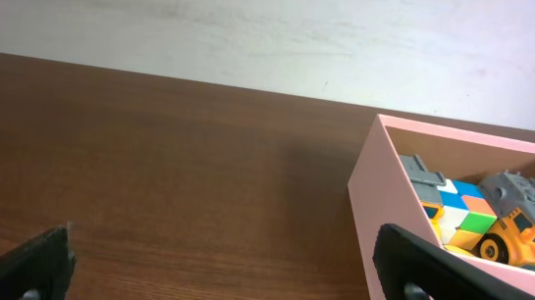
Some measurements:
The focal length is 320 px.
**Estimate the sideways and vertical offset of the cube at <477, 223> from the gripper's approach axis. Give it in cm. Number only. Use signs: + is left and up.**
(-24.4, -14.3)

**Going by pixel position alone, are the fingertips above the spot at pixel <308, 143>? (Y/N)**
N

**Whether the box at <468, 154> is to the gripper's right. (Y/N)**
Y

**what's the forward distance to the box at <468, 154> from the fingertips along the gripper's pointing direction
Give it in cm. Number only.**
22.9

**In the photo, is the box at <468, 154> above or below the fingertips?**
above

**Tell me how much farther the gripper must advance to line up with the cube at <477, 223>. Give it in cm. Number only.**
16.5

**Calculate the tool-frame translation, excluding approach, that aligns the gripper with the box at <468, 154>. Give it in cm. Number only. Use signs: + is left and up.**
(-26.5, -10.3)

